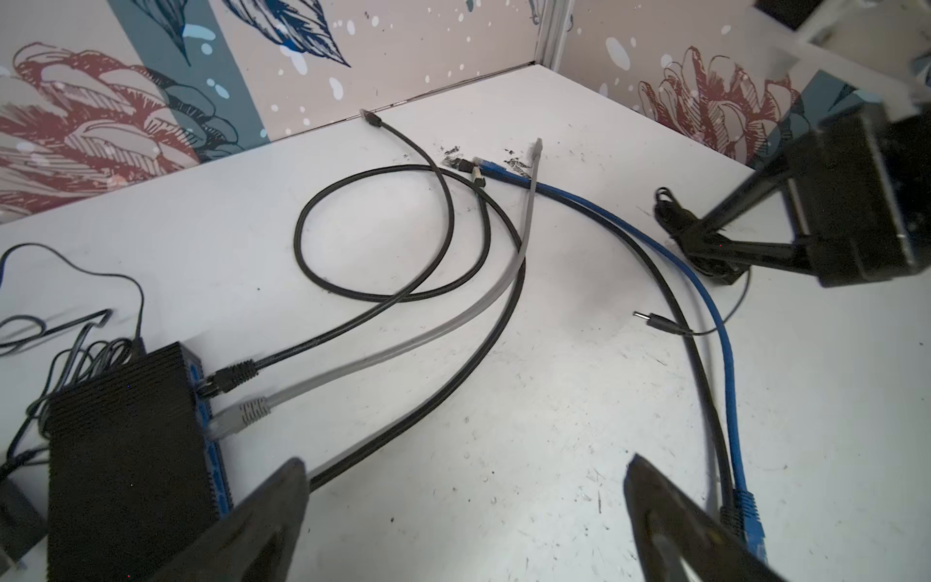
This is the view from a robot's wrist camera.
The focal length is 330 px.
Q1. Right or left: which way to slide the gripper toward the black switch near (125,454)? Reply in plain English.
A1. Easy: left.

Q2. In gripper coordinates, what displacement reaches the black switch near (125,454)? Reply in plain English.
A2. Move 185 mm to the left, 72 mm down and 62 mm forward.

